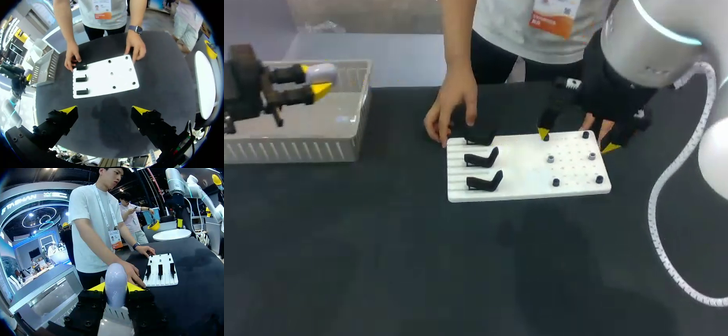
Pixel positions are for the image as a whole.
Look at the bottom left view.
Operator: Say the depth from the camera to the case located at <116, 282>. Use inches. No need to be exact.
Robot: 3 inches, roughly.
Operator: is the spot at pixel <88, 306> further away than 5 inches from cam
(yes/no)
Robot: no
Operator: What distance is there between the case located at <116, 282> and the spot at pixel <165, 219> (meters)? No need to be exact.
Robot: I'd say 1.62 meters.
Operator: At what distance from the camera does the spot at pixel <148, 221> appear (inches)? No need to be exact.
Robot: Maybe 59 inches.
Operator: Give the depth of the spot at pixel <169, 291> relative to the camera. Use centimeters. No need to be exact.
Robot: It's roughly 22 centimeters from the lens.
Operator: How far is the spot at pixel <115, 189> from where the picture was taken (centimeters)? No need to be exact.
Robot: Roughly 450 centimeters from the viewpoint.
